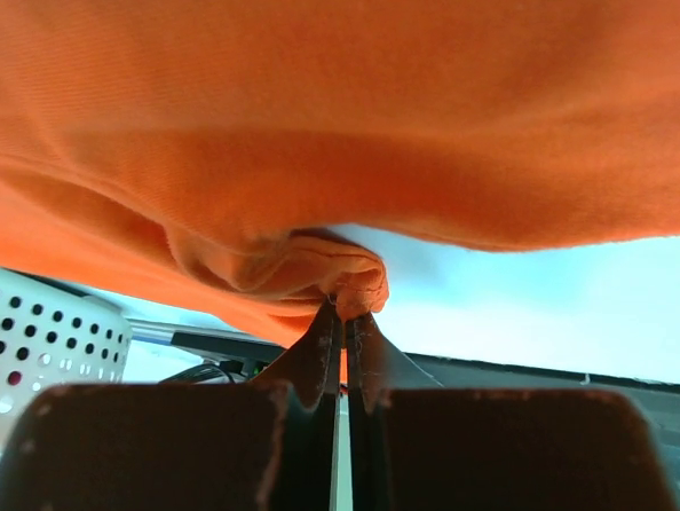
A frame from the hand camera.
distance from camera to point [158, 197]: 86 millimetres
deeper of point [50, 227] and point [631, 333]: point [50, 227]
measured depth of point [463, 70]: 52 millimetres
